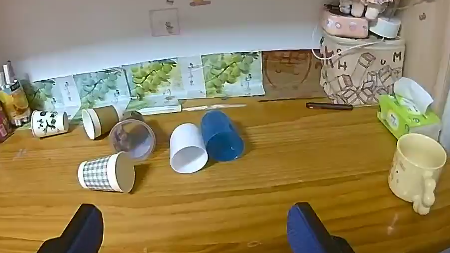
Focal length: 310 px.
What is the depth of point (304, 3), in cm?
68.5
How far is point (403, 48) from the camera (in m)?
0.58
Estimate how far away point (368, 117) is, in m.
0.62
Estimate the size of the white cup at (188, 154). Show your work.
Real size ~ 9.6 cm
Edge pixels: (188, 123), (188, 173)
Size in pixels = 173 - 123 = 50 px
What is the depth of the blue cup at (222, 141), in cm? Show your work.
Real size ~ 10.5 cm
Edge pixels: (208, 112), (232, 160)
Size in pixels = sqrt((232 - 208)**2 + (160 - 112)**2) = 54 px
Depth = focal length * real size / size in pixels = 310 * 10.5 / 54 = 60.3 cm
